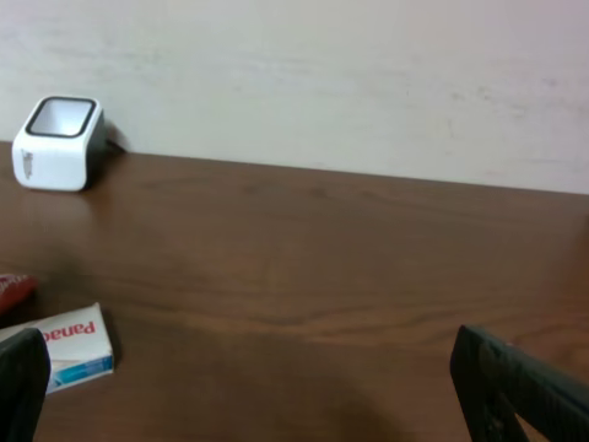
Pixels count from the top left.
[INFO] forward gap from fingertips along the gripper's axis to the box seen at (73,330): 14.0 centimetres
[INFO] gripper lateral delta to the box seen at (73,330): left: 11.8 centimetres
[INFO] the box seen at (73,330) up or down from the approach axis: down
